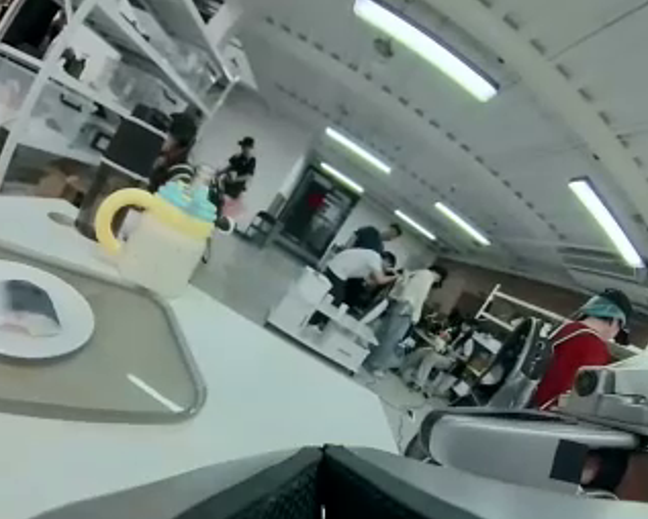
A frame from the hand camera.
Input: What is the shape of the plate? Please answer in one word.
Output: Round
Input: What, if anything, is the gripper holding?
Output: The gripper does not appear to be holding anything.
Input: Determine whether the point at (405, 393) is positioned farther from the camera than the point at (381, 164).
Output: No
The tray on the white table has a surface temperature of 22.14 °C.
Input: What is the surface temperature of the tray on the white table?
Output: The surface temperature of the tray is 22.14 °C.
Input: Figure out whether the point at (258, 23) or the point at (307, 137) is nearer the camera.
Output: point at (258, 23)
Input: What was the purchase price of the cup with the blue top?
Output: The purchase price of the cup cannot be determined from the photo.
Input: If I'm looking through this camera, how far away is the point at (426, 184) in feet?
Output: 16.0
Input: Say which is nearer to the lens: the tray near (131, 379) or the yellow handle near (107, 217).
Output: tray
